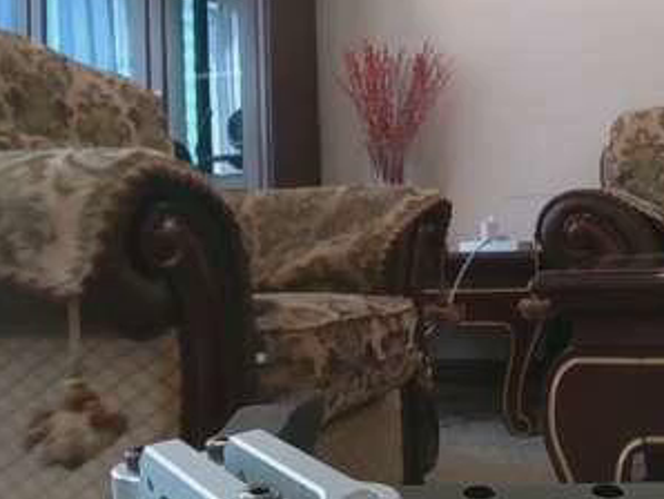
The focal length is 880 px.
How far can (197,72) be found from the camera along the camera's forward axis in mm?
3333

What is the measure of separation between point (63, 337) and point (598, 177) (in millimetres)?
2355

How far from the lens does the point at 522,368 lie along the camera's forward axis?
2365 millimetres

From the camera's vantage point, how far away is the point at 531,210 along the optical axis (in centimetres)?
315.4

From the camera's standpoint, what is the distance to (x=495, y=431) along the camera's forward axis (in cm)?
245.8

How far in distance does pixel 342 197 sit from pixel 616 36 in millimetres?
1638

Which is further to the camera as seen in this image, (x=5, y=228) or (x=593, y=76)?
(x=593, y=76)

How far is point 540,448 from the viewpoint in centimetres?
222.4

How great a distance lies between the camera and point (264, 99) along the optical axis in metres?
3.169

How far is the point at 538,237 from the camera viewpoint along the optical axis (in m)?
2.262

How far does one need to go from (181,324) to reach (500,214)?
7.393ft

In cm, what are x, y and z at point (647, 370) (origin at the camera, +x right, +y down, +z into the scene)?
(36.5, 14.2, 98.3)

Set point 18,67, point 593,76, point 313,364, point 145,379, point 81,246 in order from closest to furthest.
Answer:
point 81,246 < point 145,379 < point 313,364 < point 18,67 < point 593,76

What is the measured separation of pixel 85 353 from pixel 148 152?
10.92 inches

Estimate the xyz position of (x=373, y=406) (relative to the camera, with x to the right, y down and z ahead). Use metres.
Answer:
(0.080, 0.287, 1.636)

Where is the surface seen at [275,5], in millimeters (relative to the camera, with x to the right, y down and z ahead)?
(-198, -882, 3200)

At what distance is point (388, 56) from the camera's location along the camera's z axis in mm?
3193

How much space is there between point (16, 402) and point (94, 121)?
0.886 metres

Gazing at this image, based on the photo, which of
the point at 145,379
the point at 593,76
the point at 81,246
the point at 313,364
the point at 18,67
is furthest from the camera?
the point at 593,76

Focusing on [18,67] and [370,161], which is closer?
[18,67]

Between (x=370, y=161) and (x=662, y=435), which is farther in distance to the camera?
(x=370, y=161)

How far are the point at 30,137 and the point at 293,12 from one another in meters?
1.808

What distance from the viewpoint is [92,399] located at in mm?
938
